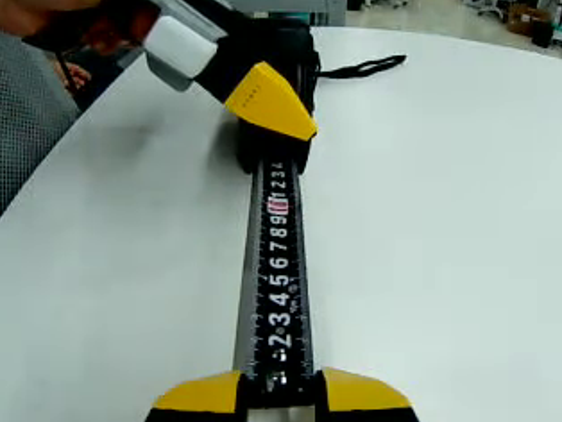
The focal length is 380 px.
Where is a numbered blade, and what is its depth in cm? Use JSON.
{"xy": [272, 340], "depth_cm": 12.5}
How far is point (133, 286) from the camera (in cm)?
16.6
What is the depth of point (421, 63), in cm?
40.0
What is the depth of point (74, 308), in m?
0.154
